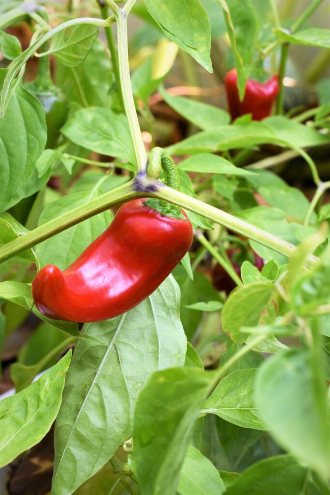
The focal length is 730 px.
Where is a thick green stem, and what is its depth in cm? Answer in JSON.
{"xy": [227, 221], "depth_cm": 32.3}
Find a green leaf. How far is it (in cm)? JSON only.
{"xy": [75, 233], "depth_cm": 41.1}
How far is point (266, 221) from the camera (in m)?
0.462
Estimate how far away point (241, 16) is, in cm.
47.3
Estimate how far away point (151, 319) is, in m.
0.390
